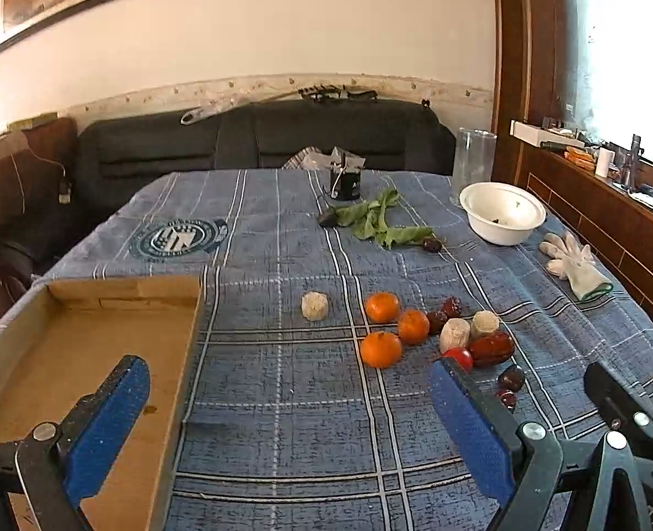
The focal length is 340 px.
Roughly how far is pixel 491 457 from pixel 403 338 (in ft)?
0.800

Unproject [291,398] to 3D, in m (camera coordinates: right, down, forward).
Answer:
(-0.026, 0.106, 0.255)

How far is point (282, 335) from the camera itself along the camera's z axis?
0.318 meters

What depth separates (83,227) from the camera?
4.099 feet

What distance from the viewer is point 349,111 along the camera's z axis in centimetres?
134.4

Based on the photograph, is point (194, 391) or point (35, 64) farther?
point (35, 64)

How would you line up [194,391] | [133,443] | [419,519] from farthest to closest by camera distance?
1. [194,391]
2. [133,443]
3. [419,519]

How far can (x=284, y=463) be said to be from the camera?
0.205 metres

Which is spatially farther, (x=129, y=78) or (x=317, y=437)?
(x=129, y=78)

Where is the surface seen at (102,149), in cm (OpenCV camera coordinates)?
(-107.4, -56.6, 131.5)

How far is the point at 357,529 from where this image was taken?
0.163m

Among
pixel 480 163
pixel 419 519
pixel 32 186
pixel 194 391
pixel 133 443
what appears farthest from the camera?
pixel 32 186

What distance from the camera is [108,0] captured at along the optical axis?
3.583ft

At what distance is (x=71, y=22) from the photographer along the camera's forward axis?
1.123 metres

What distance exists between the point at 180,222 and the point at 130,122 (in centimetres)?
122.8

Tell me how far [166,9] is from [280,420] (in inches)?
72.96

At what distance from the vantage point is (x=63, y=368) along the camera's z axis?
0.237 metres

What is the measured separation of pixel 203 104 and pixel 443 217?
1.376 meters

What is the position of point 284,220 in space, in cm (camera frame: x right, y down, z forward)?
(-6.6, -7.1, 53.4)

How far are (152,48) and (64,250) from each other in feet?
3.596

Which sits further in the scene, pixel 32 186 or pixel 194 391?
pixel 32 186

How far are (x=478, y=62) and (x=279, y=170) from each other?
136.9 centimetres

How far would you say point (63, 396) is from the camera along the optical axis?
0.696ft
